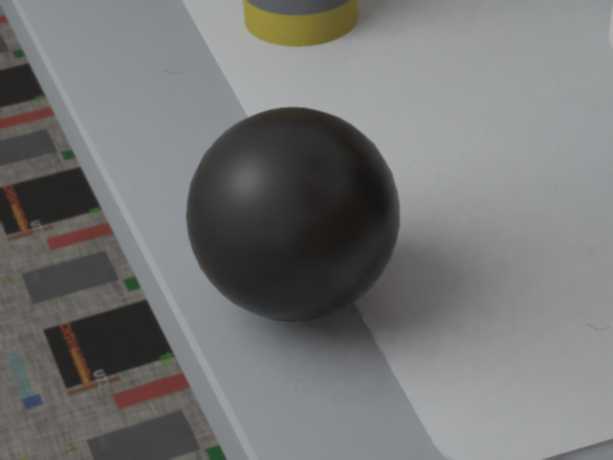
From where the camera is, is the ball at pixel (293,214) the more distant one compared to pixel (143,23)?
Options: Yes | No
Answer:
No
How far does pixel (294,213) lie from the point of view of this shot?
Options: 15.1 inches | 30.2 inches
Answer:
15.1 inches
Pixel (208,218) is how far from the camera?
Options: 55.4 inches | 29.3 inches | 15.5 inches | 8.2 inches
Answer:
15.5 inches
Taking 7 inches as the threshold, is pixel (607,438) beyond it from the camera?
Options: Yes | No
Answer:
Yes
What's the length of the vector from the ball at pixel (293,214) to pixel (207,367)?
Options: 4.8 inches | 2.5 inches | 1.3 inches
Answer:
2.5 inches
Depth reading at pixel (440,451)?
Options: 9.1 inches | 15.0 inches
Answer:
15.0 inches
